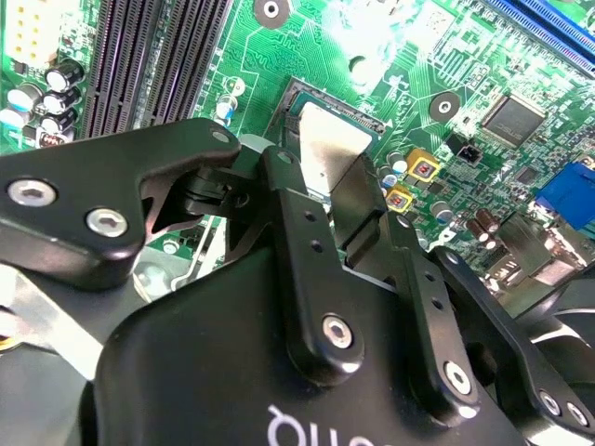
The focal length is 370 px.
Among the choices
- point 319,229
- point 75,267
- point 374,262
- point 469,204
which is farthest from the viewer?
point 469,204

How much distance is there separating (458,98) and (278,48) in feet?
0.237

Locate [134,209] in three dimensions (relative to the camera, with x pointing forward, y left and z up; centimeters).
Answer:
(7.3, 3.2, 0.2)

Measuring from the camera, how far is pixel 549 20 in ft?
0.386

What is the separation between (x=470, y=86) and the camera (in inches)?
5.53

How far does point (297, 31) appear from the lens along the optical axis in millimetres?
127

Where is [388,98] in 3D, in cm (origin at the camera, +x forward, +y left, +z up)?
(14.3, -3.6, 4.8)

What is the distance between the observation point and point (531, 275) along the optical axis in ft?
0.523

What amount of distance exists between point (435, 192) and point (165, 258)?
146 millimetres

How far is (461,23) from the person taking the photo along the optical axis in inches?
4.98

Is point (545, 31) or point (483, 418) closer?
point (483, 418)

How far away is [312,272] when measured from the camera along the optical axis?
0.255 ft

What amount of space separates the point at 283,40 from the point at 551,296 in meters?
0.138

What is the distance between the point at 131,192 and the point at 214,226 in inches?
3.90

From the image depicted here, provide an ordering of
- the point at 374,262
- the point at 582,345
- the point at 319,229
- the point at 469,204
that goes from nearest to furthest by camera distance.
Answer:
the point at 319,229
the point at 374,262
the point at 582,345
the point at 469,204

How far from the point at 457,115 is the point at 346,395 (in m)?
0.124

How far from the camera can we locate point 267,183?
104mm

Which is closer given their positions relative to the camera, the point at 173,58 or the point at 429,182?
the point at 173,58

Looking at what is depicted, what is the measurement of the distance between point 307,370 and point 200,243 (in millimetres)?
124

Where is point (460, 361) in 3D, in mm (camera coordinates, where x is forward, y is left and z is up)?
(78, -35, -30)

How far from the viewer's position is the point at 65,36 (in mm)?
127

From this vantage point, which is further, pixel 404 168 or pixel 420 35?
pixel 404 168

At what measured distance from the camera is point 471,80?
5.47 inches
